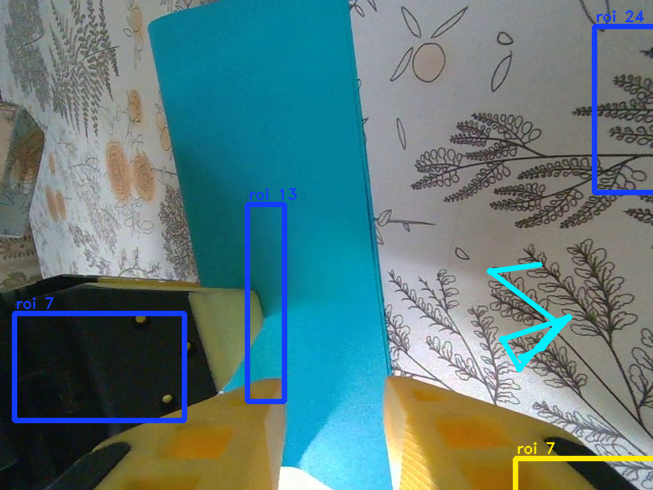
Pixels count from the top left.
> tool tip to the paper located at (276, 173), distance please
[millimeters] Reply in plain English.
About 81 mm from the paper located at (276, 173).
